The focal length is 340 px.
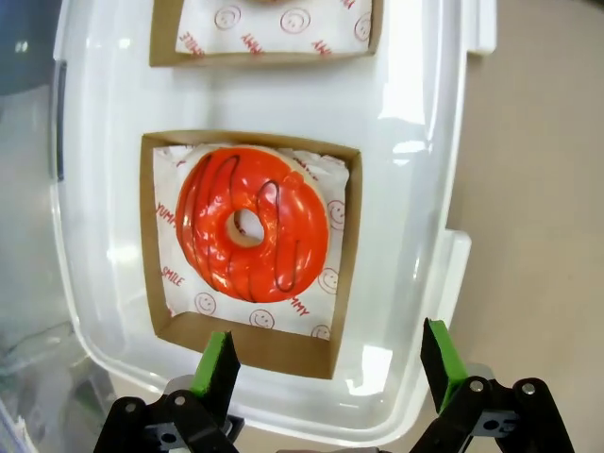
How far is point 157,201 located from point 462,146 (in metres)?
0.191

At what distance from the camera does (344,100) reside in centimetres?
18.4

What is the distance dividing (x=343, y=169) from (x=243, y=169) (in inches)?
2.11

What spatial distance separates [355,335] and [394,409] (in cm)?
6.5

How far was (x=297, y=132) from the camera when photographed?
7.73 inches

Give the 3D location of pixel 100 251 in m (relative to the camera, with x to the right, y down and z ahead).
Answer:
(-0.173, 0.017, 0.259)

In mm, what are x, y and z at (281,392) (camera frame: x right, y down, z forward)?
(-16, 127, 250)

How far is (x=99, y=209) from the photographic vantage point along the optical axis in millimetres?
247

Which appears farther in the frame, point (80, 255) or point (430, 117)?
point (80, 255)

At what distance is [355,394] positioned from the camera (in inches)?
9.16

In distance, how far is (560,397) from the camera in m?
0.204

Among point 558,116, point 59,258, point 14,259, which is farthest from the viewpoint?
point 59,258

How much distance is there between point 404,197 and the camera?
0.624 ft

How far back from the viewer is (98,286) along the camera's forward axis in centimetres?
27.1

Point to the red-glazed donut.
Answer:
(250, 226)

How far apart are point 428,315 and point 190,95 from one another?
0.203 metres

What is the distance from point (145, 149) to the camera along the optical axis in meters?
0.189

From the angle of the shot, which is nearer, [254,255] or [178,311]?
[254,255]
